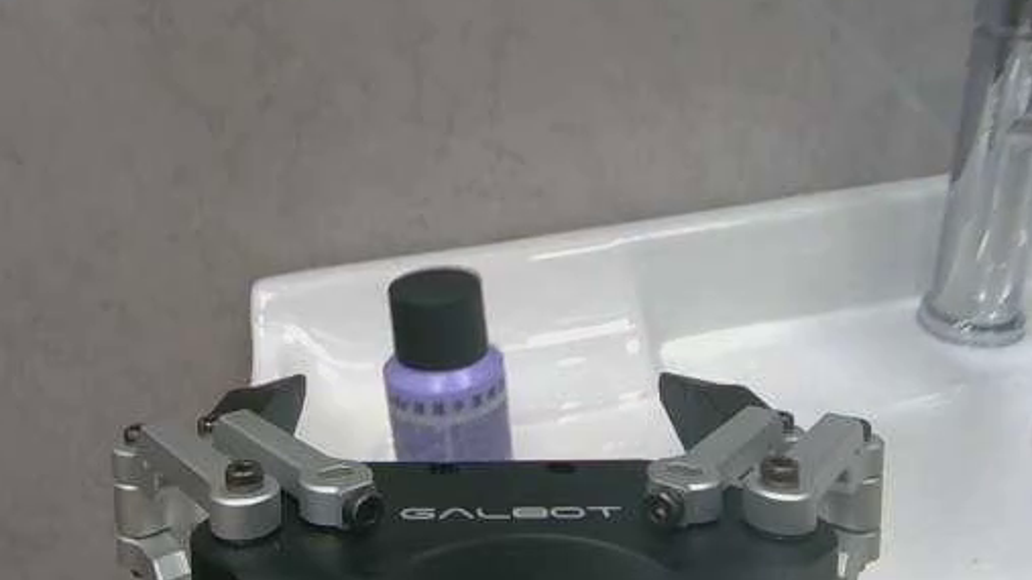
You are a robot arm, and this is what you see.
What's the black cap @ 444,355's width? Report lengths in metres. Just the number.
0.034
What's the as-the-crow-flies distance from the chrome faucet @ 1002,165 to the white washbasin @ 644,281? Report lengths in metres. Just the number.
0.185
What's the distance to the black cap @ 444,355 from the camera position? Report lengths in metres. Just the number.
0.249
